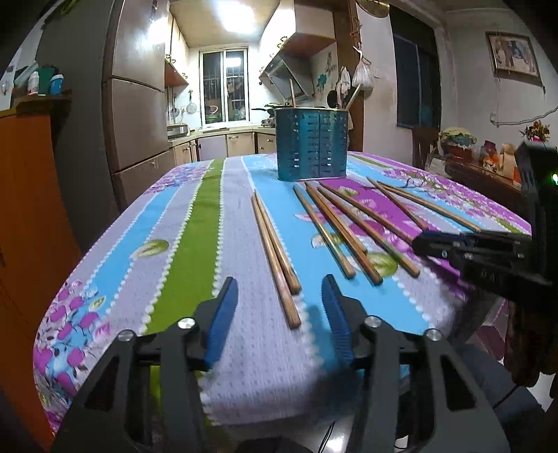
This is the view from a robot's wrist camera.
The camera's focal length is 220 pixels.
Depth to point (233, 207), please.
11.4 in.
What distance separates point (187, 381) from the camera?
1.8 in.
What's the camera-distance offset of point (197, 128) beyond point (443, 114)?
54.6 in.
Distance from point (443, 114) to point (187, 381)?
106.0 in.
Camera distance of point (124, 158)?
23.0 in.
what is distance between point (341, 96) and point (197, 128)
97.2 in.
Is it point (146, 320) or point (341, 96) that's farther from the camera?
Point (341, 96).
